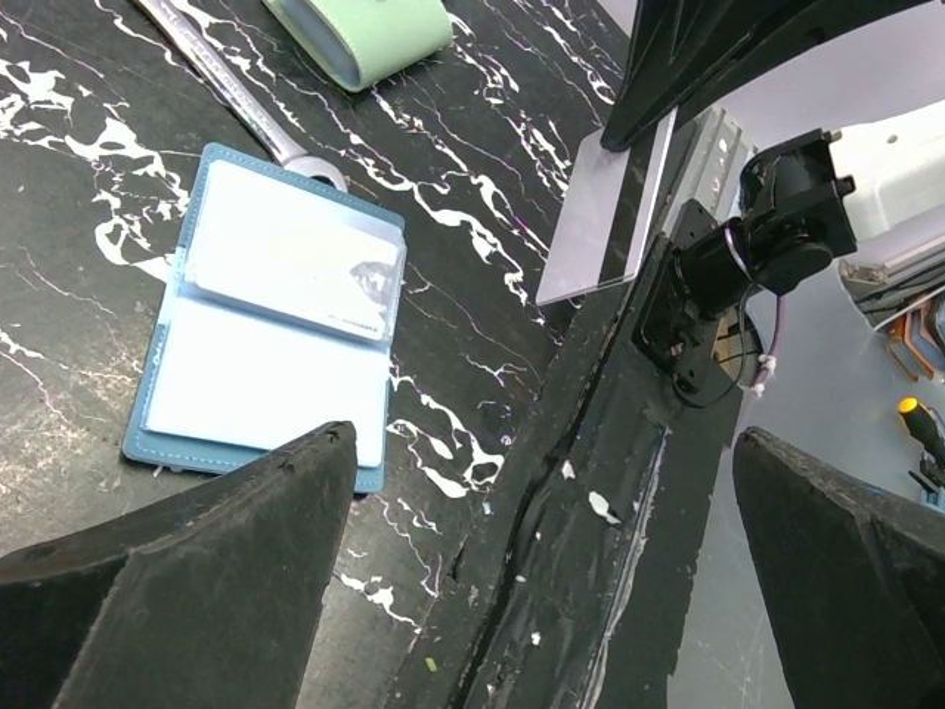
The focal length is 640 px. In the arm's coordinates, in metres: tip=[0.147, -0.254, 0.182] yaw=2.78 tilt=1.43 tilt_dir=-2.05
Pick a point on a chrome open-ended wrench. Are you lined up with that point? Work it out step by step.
Chrome open-ended wrench: pixel (235, 96)
Where the gripper would land if lowered straight down: (291, 560)
Gap right in the picture ≈ -0.077 m
Gap up in the picture ≈ 0.225 m
Picture right, in the arm's axes = (cos(yaw), sin(yaw)) = (cos(2.78), sin(2.78)) = (-0.935, 0.354)
Picture up, in the arm's axes = (-sin(yaw), cos(yaw)) = (-0.354, -0.935)
Move = gap right × picture right + gap up × picture up = -0.077 × (-0.935, 0.354) + 0.225 × (-0.354, -0.935) = (-0.008, -0.238) m
Goal = tip + move = (0.147, -0.254) + (-0.008, -0.238) = (0.139, -0.492) m
Distance to move = √((-0.008)² + (-0.238)²) = 0.238 m
Lined up (within 0.02 m)? 0.238 ≥ 0.02, so no
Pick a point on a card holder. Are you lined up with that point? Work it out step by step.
Card holder: pixel (253, 375)
Where the gripper would land if lowered straight down: (291, 560)
Gap right in the picture ≈ -0.034 m
Gap up in the picture ≈ 0.071 m
Picture right, in the arm's axes = (cos(yaw), sin(yaw)) = (cos(2.78), sin(2.78)) = (-0.935, 0.354)
Picture up, in the arm's axes = (-sin(yaw), cos(yaw)) = (-0.354, -0.935)
Move = gap right × picture right + gap up × picture up = -0.034 × (-0.935, 0.354) + 0.071 × (-0.354, -0.935) = (0.007, -0.078) m
Goal = tip + move = (0.147, -0.254) + (0.007, -0.078) = (0.154, -0.332) m
Distance to move = √(0.007² + (-0.078)²) = 0.078 m
Lined up (within 0.02 m)? 0.078 ≥ 0.02, so no
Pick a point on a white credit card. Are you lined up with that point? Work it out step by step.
White credit card: pixel (309, 272)
Where the gripper would land if lowered straight down: (291, 560)
Gap right in the picture ≈ -0.023 m (as if seen from straight overhead; perspective puts the point's pixel right of the landing spot)
Gap up in the picture ≈ 0.127 m
Picture right, in the arm's axes = (cos(yaw), sin(yaw)) = (cos(2.78), sin(2.78)) = (-0.935, 0.354)
Picture up, in the arm's axes = (-sin(yaw), cos(yaw)) = (-0.354, -0.935)
Move = gap right × picture right + gap up × picture up = -0.023 × (-0.935, 0.354) + 0.127 × (-0.354, -0.935) = (-0.023, -0.127) m
Goal = tip + move = (0.147, -0.254) + (-0.023, -0.127) = (0.124, -0.381) m
Distance to move = √((-0.023)² + (-0.127)²) = 0.129 m
Lined up (within 0.02 m)? 0.129 ≥ 0.02, so no
